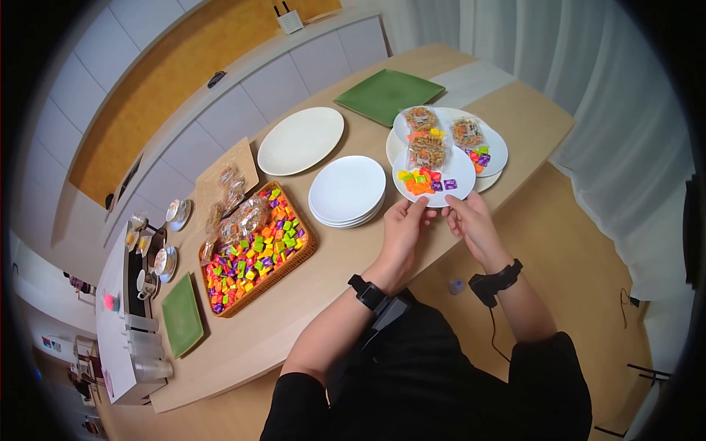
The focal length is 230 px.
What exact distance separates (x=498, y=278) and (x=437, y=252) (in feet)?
0.480

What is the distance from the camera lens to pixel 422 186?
42.7 centimetres

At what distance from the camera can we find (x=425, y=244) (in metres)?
0.449

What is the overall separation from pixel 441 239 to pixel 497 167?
0.228 metres

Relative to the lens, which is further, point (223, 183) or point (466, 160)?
point (223, 183)

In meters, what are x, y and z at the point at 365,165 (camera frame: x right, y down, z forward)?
(0.022, -0.146, 0.496)

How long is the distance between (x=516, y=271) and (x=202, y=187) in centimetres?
100.5

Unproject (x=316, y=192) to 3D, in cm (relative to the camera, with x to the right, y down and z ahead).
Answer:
(-9.0, -8.6, 50.6)

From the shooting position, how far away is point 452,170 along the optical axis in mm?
435

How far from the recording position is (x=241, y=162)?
0.726 meters

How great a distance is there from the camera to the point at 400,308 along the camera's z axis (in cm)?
35.1

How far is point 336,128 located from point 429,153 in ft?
1.023

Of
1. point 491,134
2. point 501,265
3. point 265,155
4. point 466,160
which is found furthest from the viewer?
point 265,155

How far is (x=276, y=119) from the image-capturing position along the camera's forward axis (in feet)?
2.749

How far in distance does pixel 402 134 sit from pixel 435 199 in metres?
0.236

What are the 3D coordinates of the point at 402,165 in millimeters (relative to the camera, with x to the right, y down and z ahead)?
(99, -139, 462)

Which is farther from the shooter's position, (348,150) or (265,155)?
(265,155)

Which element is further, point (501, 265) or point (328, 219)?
point (328, 219)

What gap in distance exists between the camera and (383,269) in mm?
367

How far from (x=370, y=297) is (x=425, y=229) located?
0.619ft

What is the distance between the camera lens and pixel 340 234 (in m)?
0.520

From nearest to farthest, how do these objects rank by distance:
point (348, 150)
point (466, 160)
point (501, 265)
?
1. point (501, 265)
2. point (466, 160)
3. point (348, 150)

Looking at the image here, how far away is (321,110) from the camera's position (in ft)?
2.163
